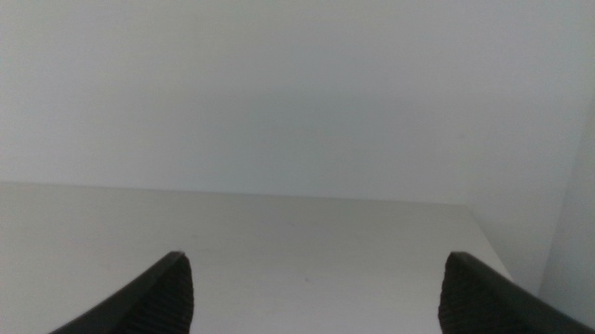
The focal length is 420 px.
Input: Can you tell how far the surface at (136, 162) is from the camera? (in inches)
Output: 26.6
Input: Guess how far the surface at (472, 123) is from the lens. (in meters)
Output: 0.614
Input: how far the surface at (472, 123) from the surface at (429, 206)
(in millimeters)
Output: 137
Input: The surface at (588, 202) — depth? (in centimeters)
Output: 58.8
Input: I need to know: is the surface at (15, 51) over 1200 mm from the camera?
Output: No.
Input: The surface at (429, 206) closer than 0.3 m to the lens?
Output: No.
